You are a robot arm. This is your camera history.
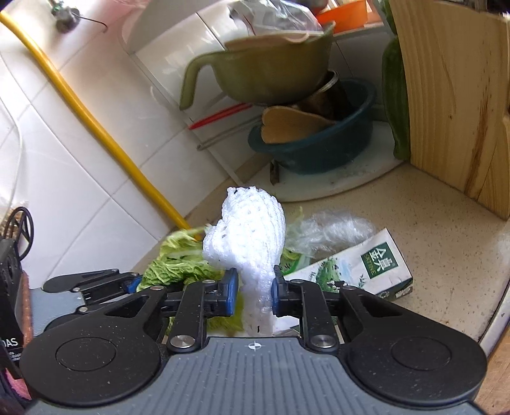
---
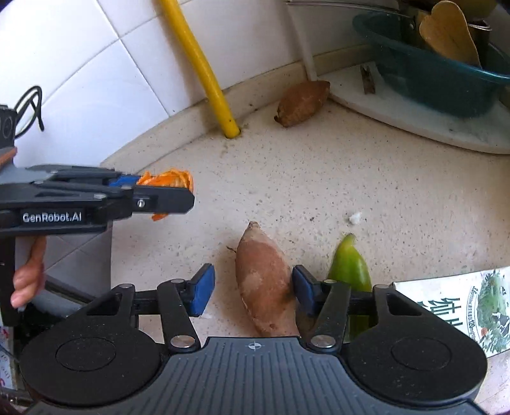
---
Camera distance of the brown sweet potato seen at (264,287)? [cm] Approximately 11.5 centimeters.
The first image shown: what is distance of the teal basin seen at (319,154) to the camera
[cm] Roughly 30.0 centimeters from the viewpoint.
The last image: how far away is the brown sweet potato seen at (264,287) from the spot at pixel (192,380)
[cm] About 7.4 centimeters apart.
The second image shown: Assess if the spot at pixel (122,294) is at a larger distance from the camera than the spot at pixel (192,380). Yep
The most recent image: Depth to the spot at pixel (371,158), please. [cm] 18.1 centimeters from the camera.
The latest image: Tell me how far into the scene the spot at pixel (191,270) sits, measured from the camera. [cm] It's about 16.7 centimeters away.
